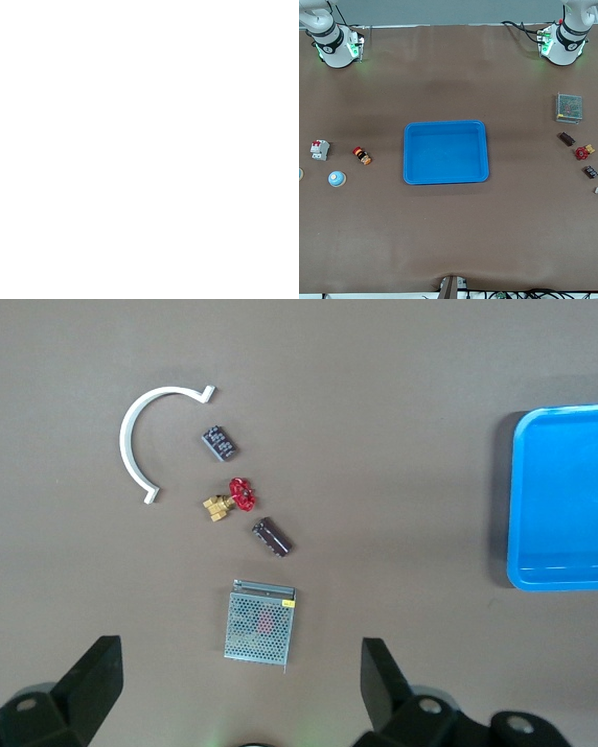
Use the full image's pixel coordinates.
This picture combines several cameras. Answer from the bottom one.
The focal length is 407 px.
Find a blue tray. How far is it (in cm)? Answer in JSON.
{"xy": [553, 503], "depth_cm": 59.0}
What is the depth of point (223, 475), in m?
0.617
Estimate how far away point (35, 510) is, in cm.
64.6
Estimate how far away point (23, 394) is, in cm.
61.3
